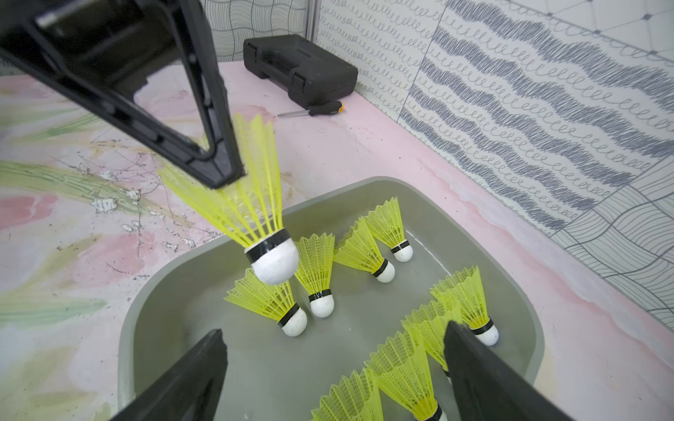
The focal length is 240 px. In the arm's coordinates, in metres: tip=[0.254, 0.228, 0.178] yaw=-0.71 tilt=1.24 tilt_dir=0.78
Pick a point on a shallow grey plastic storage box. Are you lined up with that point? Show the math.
Shallow grey plastic storage box: at (282, 370)
Going straight down, the gripper lands at: (290, 399)
Gap right in the image ≈ -0.011 m
Gap up in the image ≈ 0.021 m
Image right, in the arm's axes = (cos(yaw), sin(yaw)) = (cos(-0.71), sin(-0.71)) = (0.758, -0.652)
Image up, in the arm's axes = (-sin(yaw), cos(yaw)) = (0.652, 0.758)
Move = gap right × image right + gap up × image up = -0.011 × (0.758, -0.652) + 0.021 × (0.652, 0.758) = (0.005, 0.023) m
Goal = tip + move = (0.254, 0.228) + (0.005, 0.023) = (0.259, 0.251) m
Length of the move = √(0.005² + 0.023²) = 0.024 m
Lined up (within 0.02 m)? 0.024 ≥ 0.02, so no
